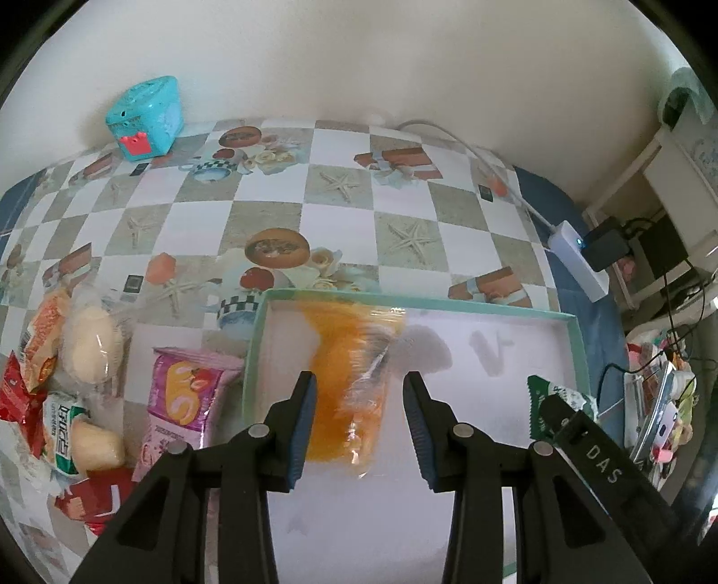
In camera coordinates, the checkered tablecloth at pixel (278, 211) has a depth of 230 mm.
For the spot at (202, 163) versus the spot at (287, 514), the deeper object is the spot at (202, 163).
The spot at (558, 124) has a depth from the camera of 269 mm.
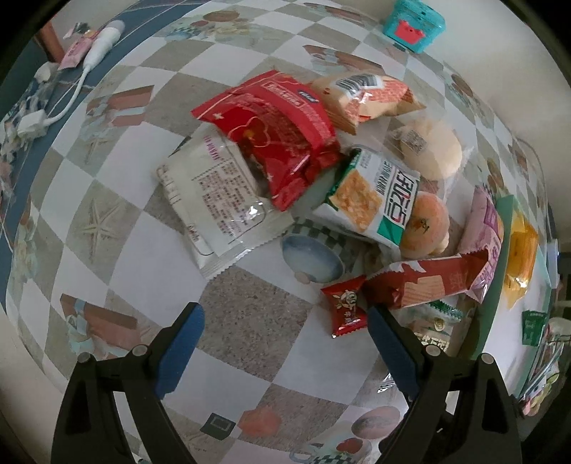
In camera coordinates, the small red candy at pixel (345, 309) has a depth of 124 mm.
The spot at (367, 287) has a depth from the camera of 122 mm.
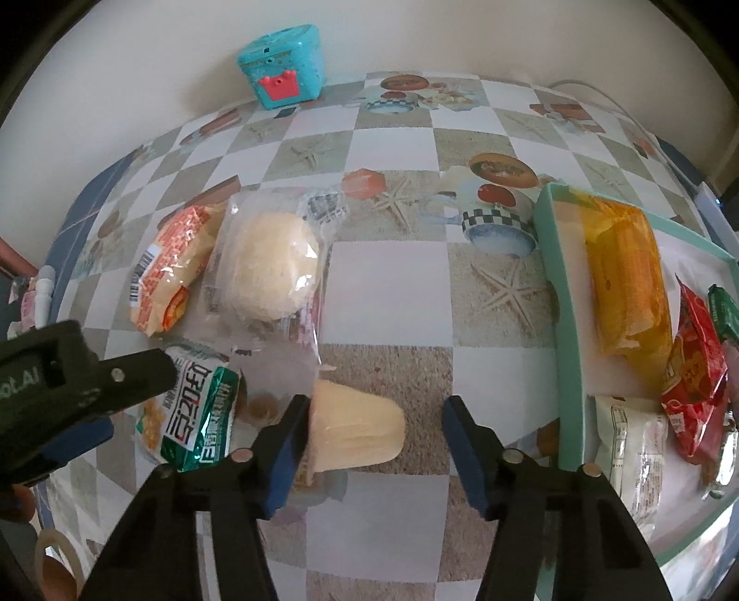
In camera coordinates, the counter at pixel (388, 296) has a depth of 147 mm.
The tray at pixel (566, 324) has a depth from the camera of 113 mm.
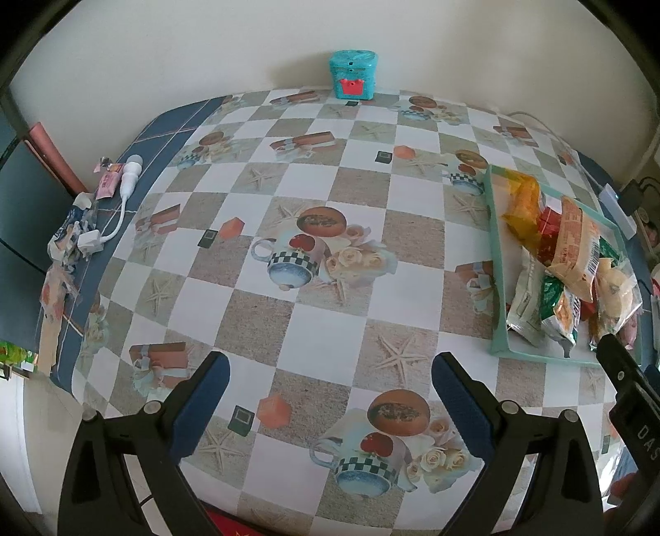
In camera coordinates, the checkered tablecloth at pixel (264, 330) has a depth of 223 mm.
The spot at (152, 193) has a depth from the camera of 327 mm.
